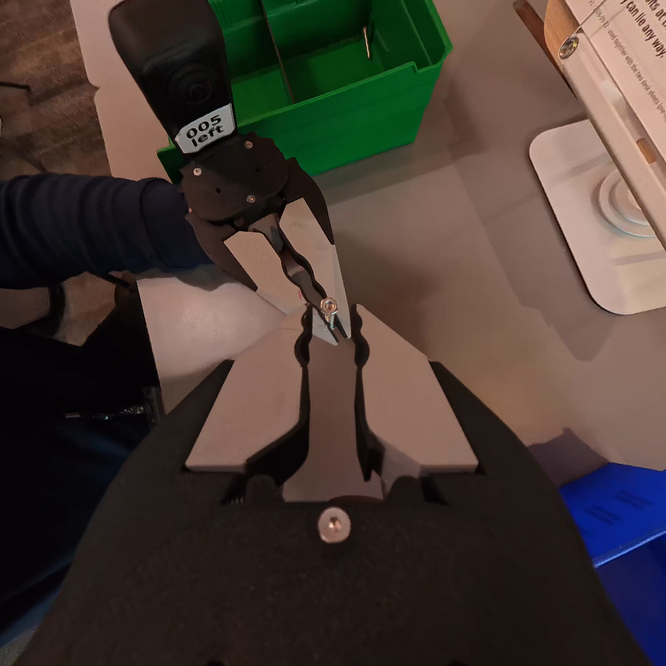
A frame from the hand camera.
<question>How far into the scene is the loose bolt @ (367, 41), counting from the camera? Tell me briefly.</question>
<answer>The depth of the loose bolt @ (367, 41) is 14.6 inches.</answer>
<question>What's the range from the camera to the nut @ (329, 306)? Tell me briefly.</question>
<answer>The depth of the nut @ (329, 306) is 6.8 inches.</answer>
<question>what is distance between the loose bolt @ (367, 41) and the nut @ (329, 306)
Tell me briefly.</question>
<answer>The direct distance between the loose bolt @ (367, 41) and the nut @ (329, 306) works out to 16.6 inches.</answer>
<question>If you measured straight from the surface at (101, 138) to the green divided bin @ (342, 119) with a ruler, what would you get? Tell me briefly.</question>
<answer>The Euclidean distance from the surface at (101, 138) to the green divided bin @ (342, 119) measures 69.2 inches.</answer>
